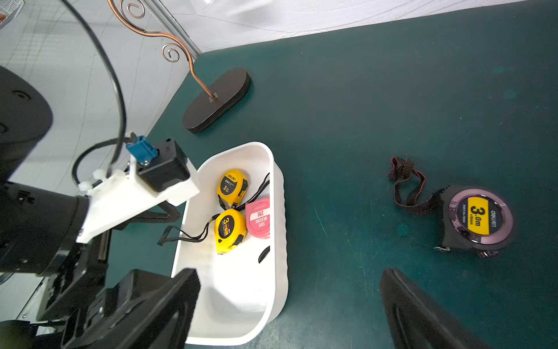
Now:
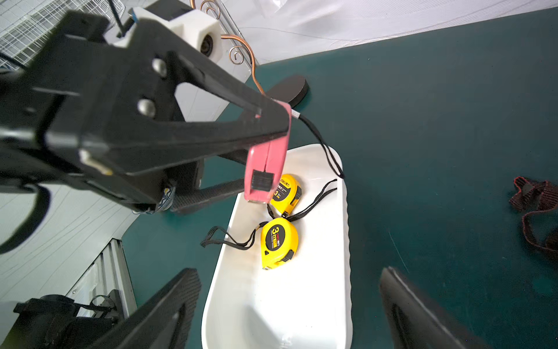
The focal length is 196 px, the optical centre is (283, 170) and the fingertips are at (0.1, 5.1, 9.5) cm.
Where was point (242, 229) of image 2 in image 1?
[195, 224]
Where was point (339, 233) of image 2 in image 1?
[272, 216]
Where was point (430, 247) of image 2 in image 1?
[341, 214]
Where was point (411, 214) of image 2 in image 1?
[330, 191]
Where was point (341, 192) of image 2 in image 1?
[272, 184]
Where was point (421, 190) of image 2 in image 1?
[337, 171]
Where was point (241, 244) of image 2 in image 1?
[195, 238]
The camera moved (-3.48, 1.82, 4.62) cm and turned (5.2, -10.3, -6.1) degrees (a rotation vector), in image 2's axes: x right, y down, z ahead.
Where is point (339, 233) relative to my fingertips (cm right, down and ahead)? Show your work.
In image 1: (272, 216)
Lens distortion: small
Without the rotation = (272, 216) rotated by (-5.2, 10.3, 6.1) degrees = (302, 236)
Parallax in x = 302 - 339 = -37 px
Pixels from centre = 302 - 283 = 19 px
Depth = (focal length · move right - pixels from centre · move ahead) / parallax = (196 · (-3.48) - 19 · 4.62) / (-37) = (-682.08 - 87.78) / (-37) = -769.86 / (-37) = 20.8 cm
Right of the camera ≈ 5.9 cm
Down from the camera ≈ 6.2 cm
Offset = (right, down, depth) - fingertips = (5.9, 6.2, 20.8) - (0.1, 5.1, 9.5) = (5.8, 1.1, 11.3) cm
Between the fingers? no
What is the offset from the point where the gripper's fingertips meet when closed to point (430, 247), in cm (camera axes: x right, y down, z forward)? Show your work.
In image 1: (341, 214)
Lens distortion: small
Without the rotation = (341, 214) rotated by (-5.2, 10.3, 6.1) degrees = (377, 246)
Parallax in x = 377 - 430 = -53 px
Pixels from centre = 377 - 283 = 94 px
Depth = (focal length · move right - pixels from centre · move ahead) / parallax = (196 · (-3.48) - 94 · 4.62) / (-53) = (-682.08 - 434.28) / (-53) = -1116.36 / (-53) = 21.1 cm
Right of the camera ≈ 15.8 cm
Down from the camera ≈ 7.7 cm
Offset = (right, down, depth) - fingertips = (15.8, 7.7, 21.1) - (0.1, 5.1, 9.5) = (15.7, 2.6, 11.6) cm
Between the fingers? no
